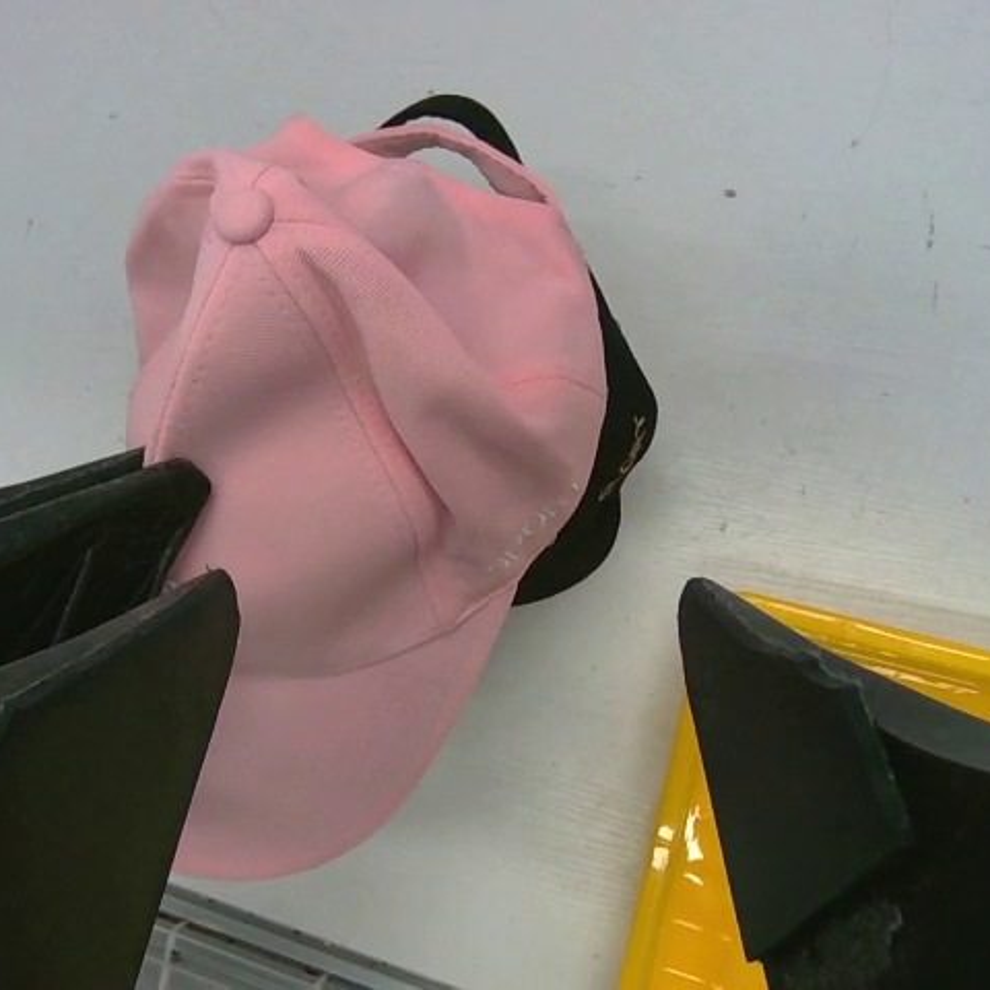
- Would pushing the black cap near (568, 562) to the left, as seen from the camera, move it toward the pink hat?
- Yes
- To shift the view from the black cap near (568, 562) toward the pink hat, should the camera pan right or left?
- Left
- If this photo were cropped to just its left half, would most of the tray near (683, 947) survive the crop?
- No
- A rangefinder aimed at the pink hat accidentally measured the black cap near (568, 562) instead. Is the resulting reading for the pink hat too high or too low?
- Too high
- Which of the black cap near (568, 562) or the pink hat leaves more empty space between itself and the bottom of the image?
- The pink hat
